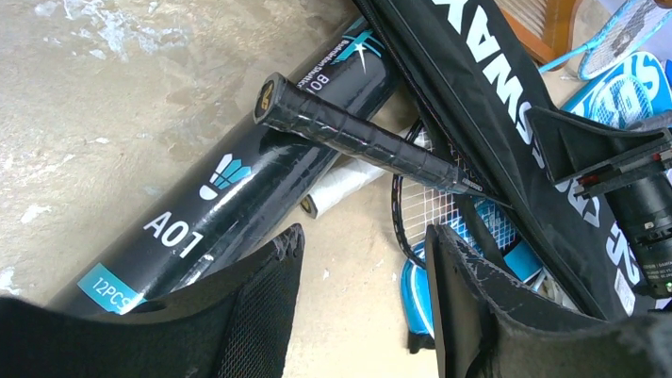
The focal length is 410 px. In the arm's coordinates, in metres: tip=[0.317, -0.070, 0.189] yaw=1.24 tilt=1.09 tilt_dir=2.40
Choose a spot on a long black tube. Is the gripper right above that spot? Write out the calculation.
Long black tube: pixel (226, 204)
Going straight down, the gripper lands at: (259, 225)
Offset right in the picture ≈ -0.021 m
Offset up in the picture ≈ 0.012 m
Picture right, in the arm's axes = (cos(yaw), sin(yaw)) = (cos(1.24), sin(1.24)) = (0.325, 0.946)
Picture up, in the arm's axes = (-sin(yaw), cos(yaw)) = (-0.946, 0.325)
Move = offset right × picture right + offset up × picture up = -0.021 × (0.325, 0.946) + 0.012 × (-0.946, 0.325) = (-0.018, -0.016) m
Goal = tip + move = (0.317, -0.070) + (-0.018, -0.016) = (0.299, -0.086) m
Length of the move = √((-0.018)² + (-0.016)²) = 0.024 m
Lined up (within 0.02 m)? 0.024 ≥ 0.02, so no
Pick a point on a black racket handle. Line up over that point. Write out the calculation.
Black racket handle: pixel (293, 111)
Going straight down, the gripper lands at: (259, 225)
Offset right in the picture ≈ 0.002 m
Offset up in the picture ≈ 0.062 m
Picture right, in the arm's axes = (cos(yaw), sin(yaw)) = (cos(1.24), sin(1.24)) = (0.325, 0.946)
Picture up, in the arm's axes = (-sin(yaw), cos(yaw)) = (-0.946, 0.325)
Move = offset right × picture right + offset up × picture up = 0.002 × (0.325, 0.946) + 0.062 × (-0.946, 0.325) = (-0.058, 0.022) m
Goal = tip + move = (0.317, -0.070) + (-0.058, 0.022) = (0.259, -0.048) m
Length of the move = √((-0.058)² + 0.022²) = 0.062 m
Already lined up (within 0.02 m)? 0.062 ≥ 0.02, so no
